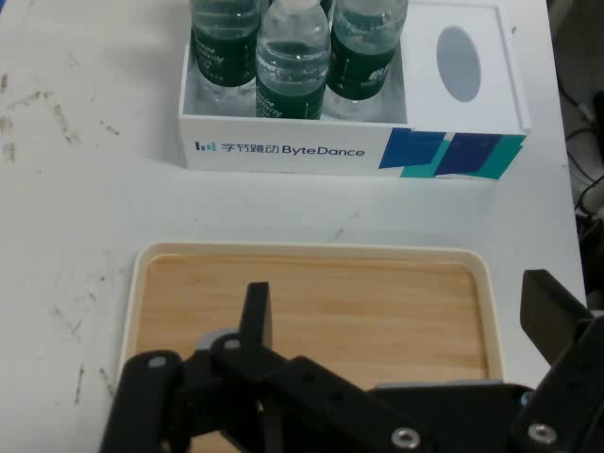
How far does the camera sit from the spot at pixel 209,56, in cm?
50.1

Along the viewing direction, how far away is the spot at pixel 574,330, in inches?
5.8

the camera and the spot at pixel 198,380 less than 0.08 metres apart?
No.

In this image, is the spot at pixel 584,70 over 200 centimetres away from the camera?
No.

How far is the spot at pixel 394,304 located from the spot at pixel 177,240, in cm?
19.6

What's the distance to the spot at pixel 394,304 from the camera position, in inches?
19.3

